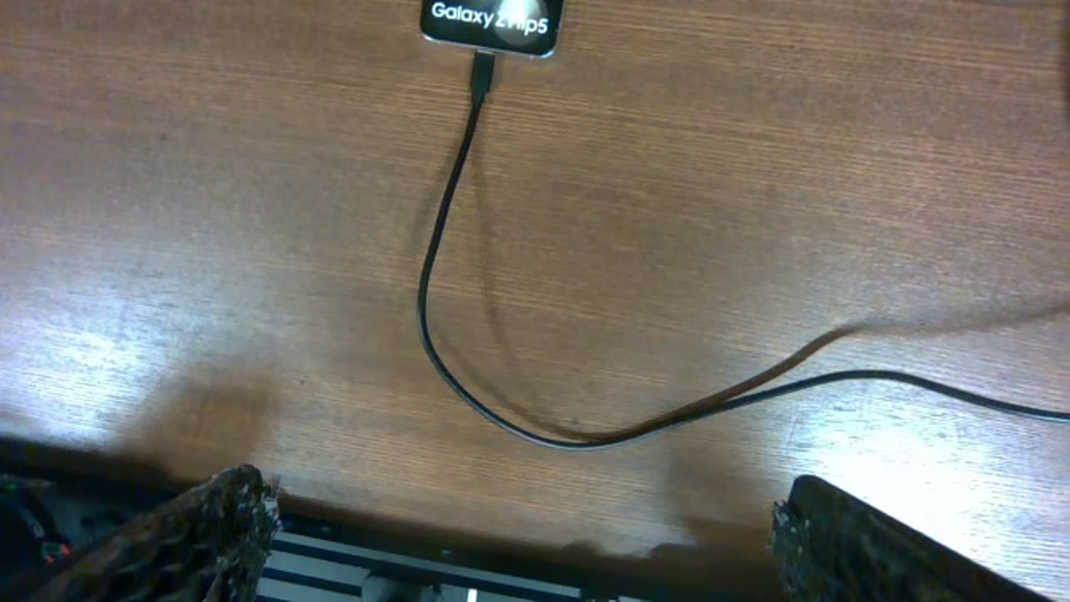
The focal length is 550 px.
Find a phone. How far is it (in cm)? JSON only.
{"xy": [510, 25], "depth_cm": 27.1}
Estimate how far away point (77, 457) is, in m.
0.35
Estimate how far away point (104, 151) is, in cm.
31.4
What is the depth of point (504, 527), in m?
0.32
